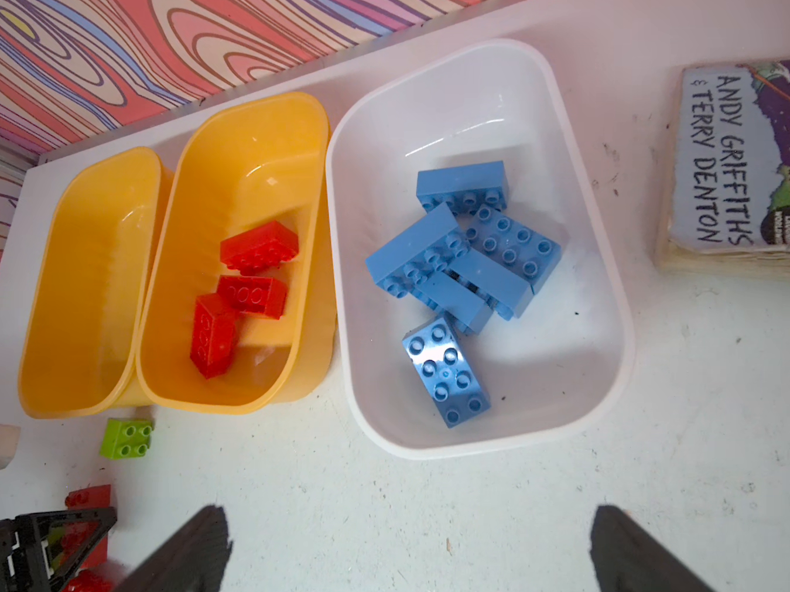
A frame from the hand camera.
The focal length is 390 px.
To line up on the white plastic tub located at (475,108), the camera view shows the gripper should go up.
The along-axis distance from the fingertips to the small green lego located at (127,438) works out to 22 centimetres.
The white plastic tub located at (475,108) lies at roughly 31 centimetres from the camera.
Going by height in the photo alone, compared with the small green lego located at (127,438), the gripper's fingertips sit lower.
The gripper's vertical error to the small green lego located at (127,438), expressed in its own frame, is 18 centimetres down.
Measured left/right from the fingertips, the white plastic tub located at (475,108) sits 6 centimetres right.
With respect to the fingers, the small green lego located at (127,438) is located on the left.
